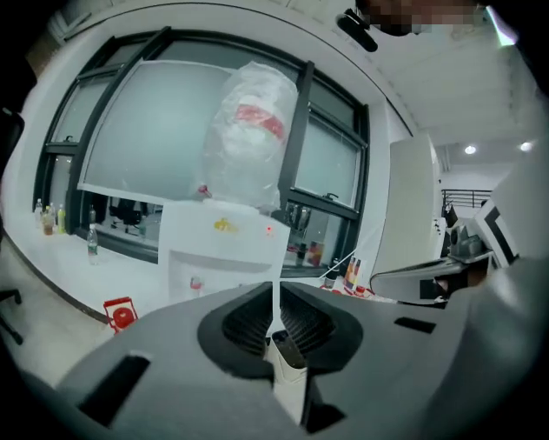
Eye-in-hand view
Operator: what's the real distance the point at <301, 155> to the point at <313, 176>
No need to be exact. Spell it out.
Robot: twenty centimetres
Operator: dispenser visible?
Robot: yes
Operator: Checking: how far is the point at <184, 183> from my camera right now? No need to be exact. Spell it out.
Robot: seventy-five centimetres
